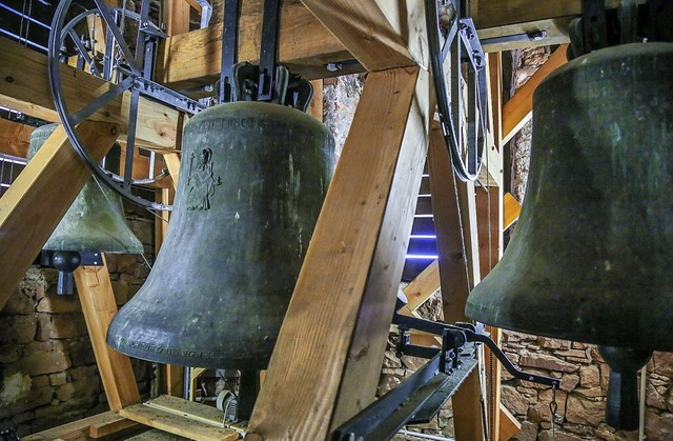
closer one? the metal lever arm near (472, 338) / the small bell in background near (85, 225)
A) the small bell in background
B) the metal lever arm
B)
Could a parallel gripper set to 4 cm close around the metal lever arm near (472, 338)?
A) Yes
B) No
B)
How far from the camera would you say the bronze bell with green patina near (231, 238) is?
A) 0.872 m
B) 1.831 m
B)
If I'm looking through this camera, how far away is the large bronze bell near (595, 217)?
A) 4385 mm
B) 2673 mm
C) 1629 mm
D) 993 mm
C)
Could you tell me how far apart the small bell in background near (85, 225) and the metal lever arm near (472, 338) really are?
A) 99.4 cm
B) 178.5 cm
B)
